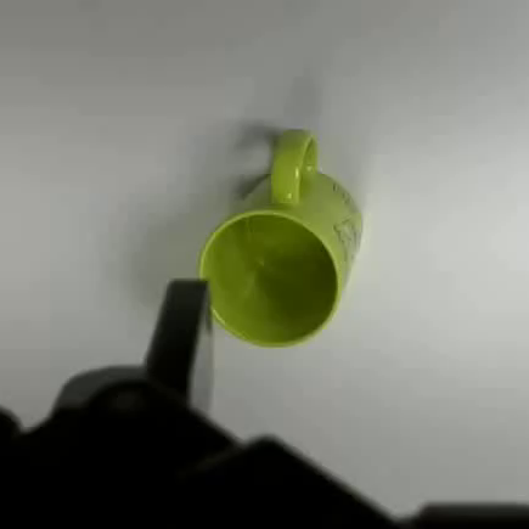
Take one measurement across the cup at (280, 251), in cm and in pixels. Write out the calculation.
True size ≈ 12.7 cm
Edge pixels: (245, 340), (318, 157)
Size in pixels = √((318 - 245)² + (340 - 157)²) = 197 px
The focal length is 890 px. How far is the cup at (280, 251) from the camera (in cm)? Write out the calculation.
Depth = focal length · true size / size in pixels = 890 · 12.7 / 197 = 57.4 cm
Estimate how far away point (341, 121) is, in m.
0.579
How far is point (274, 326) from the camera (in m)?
0.543
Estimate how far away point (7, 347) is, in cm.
68.8
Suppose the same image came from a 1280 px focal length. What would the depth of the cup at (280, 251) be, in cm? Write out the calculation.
Depth = focal length · true size / size in pixels = 1280 · 12.7 / 197 = 82.5 cm
